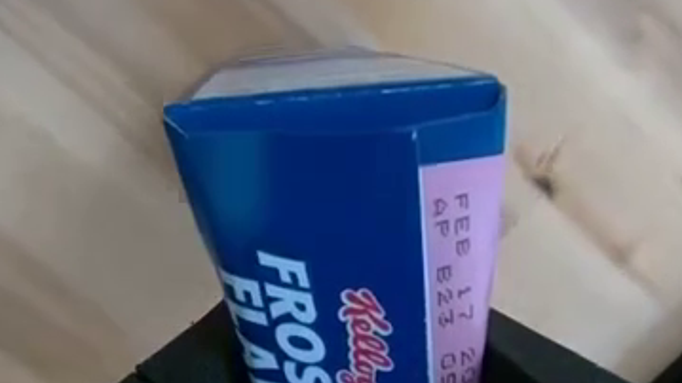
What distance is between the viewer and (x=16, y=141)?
184 mm

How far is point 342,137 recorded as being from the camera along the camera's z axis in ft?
0.236

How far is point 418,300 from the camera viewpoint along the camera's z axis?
0.076 metres

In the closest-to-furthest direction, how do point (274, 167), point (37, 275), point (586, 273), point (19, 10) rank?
point (274, 167) < point (19, 10) < point (37, 275) < point (586, 273)

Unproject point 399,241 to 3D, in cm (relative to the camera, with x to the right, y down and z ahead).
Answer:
(0.7, 0.6, 7.4)

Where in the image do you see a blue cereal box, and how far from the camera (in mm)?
(333, 251), 74 mm

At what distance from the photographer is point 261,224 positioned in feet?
0.239

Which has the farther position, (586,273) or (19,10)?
(586,273)

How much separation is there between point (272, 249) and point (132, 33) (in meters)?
0.132

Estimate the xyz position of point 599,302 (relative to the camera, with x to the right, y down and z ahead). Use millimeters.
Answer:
(93, 41, 229)

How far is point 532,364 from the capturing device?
0.077 m

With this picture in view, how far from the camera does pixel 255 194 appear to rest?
72mm

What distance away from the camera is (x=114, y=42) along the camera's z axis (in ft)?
0.593

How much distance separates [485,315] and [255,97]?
0.041 metres

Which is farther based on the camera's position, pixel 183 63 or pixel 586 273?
pixel 586 273

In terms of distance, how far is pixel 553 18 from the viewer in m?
0.198

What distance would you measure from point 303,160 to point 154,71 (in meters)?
0.129

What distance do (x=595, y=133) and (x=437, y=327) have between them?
155mm
